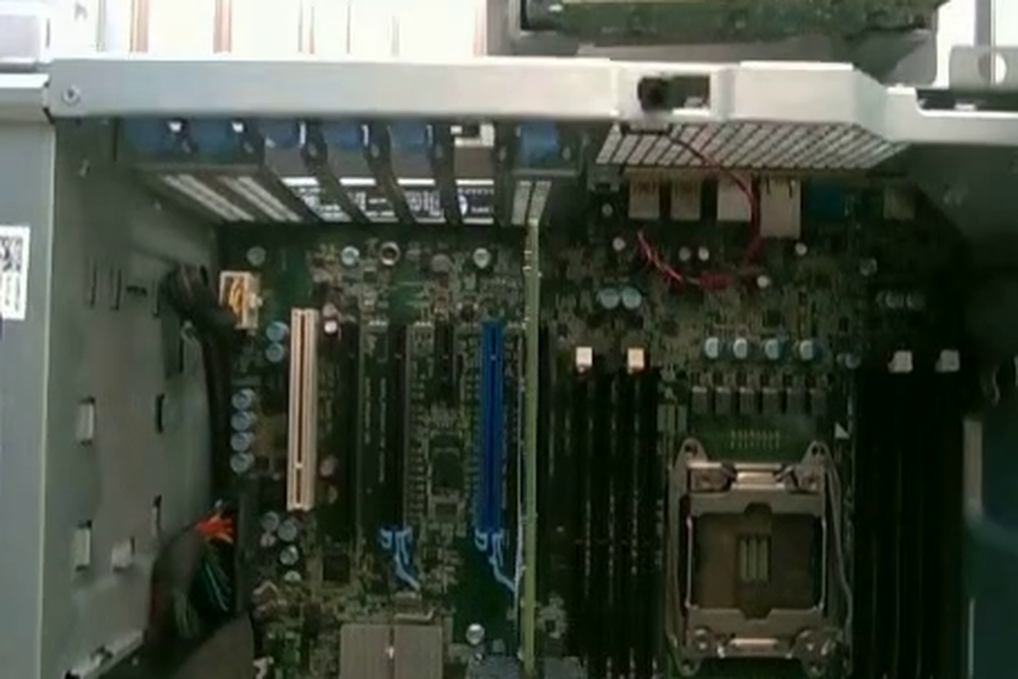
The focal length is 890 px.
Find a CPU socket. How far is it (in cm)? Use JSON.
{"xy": [745, 550], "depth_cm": 38.5}
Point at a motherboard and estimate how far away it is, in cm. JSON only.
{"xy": [711, 424], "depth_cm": 38.9}
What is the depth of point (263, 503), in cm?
38.8
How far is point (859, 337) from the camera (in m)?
0.389
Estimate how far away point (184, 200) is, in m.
0.337
